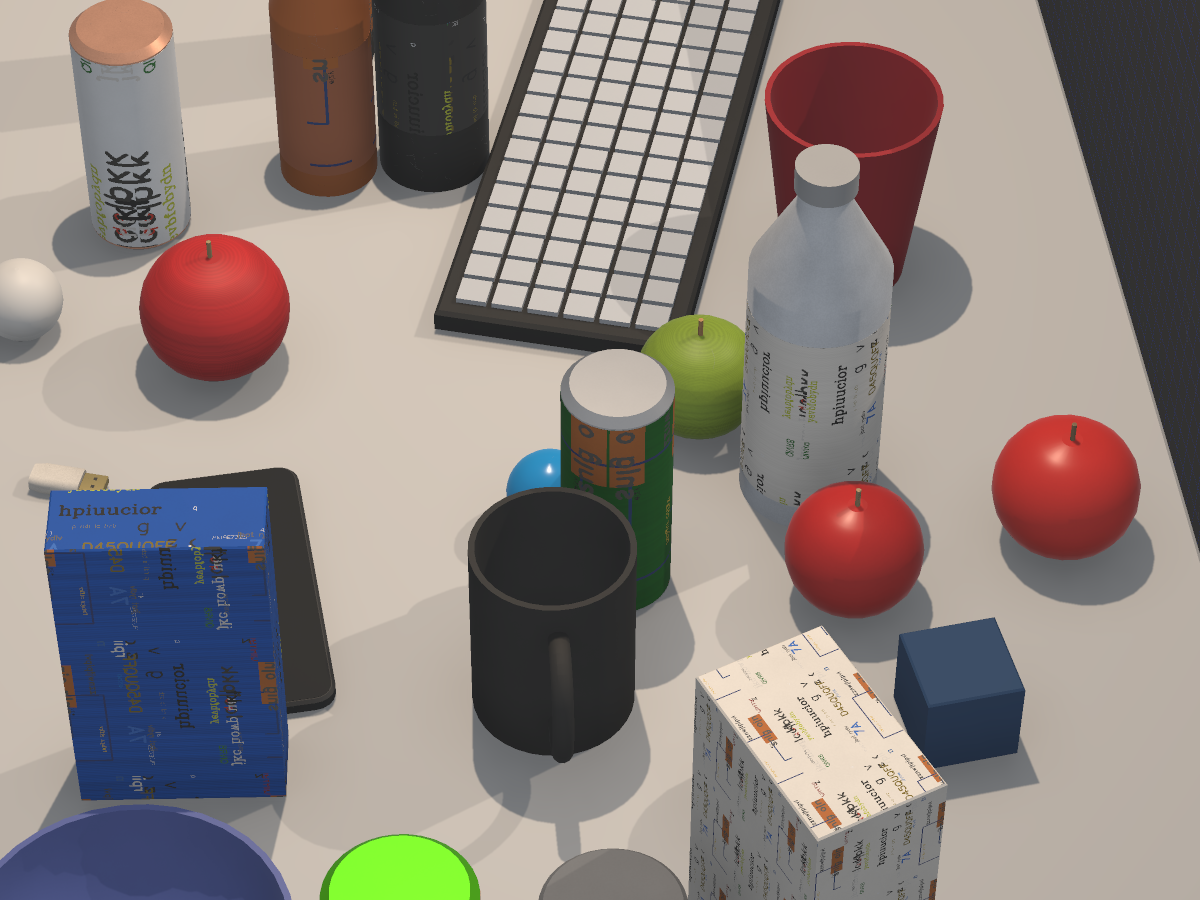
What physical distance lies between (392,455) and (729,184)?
0.268 m

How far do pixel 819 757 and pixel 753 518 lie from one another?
35.3cm

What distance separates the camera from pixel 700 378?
182.2 cm

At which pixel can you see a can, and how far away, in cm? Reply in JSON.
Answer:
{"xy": [130, 122], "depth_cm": 189.4}

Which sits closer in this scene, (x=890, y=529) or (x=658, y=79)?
(x=890, y=529)

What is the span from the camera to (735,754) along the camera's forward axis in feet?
4.933

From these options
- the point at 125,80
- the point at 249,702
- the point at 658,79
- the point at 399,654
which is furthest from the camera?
the point at 658,79

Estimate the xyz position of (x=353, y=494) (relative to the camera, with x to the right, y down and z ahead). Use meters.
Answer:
(-0.123, 0.022, 1.836)

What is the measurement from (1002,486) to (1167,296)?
16.09 inches

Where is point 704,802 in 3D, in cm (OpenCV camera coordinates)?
(4.4, 14.9, 155.7)

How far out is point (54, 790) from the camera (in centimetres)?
170.2

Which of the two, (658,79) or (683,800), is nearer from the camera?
(683,800)

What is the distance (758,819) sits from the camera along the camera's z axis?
1506mm

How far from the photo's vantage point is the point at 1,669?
175.4cm

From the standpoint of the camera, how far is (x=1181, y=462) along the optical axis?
2.144 m

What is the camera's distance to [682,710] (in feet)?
5.699

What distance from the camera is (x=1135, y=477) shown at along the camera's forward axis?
177.9cm

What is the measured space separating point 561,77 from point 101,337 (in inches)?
12.04
